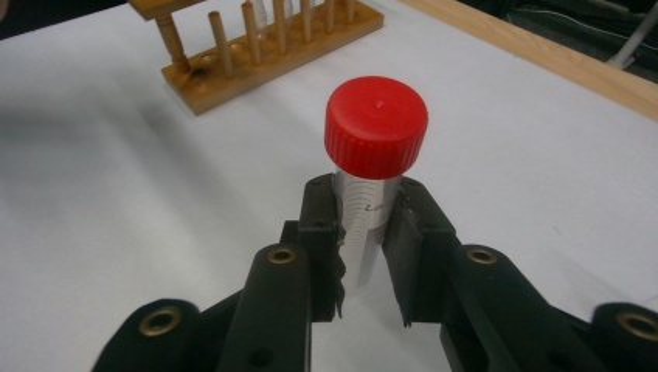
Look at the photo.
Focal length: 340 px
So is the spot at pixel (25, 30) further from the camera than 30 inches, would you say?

nope

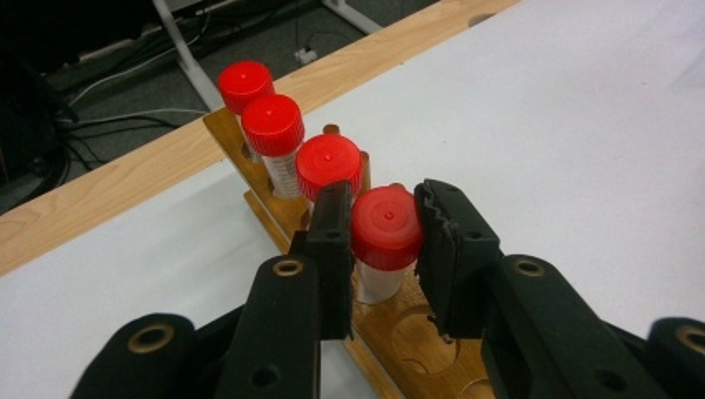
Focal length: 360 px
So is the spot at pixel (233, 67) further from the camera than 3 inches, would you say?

yep

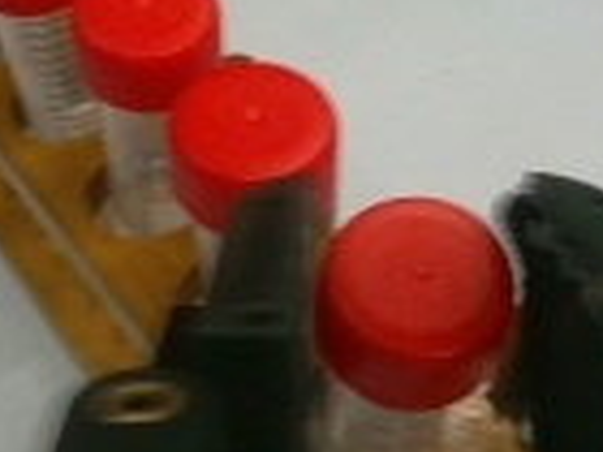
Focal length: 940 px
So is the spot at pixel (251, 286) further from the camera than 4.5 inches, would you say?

nope

